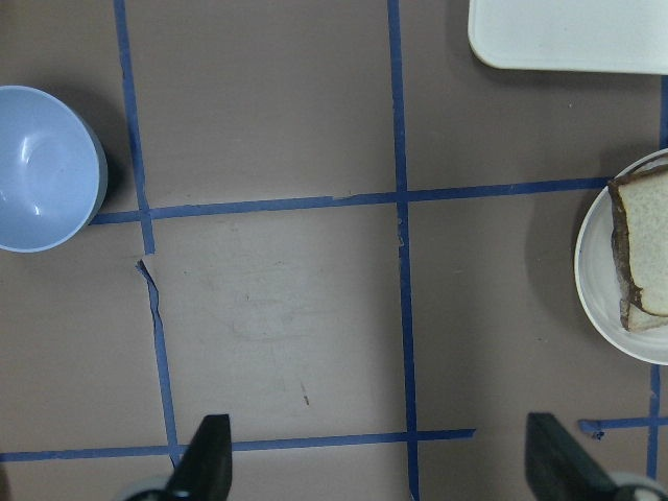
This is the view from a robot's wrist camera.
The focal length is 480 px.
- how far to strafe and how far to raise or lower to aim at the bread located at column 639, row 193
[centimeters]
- Right: 23.3 cm, up: 7.8 cm
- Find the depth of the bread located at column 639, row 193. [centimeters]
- 39.5 cm
